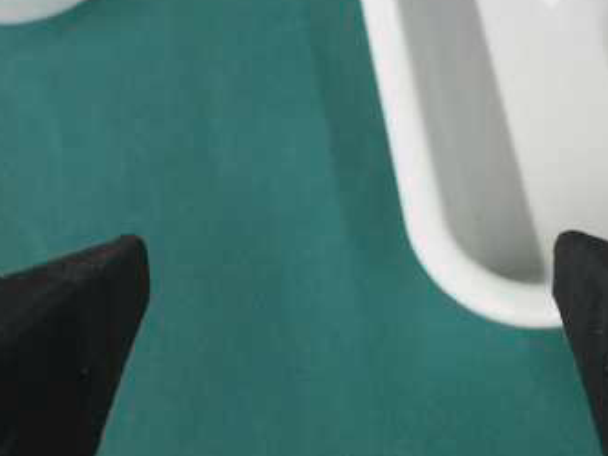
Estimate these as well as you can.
The camera sees the point at (73, 340) at a depth of 130 millimeters.
The camera sees the point at (345, 66) at a depth of 356 millimeters.
The camera sees the point at (196, 321) at a depth of 321 millimeters.
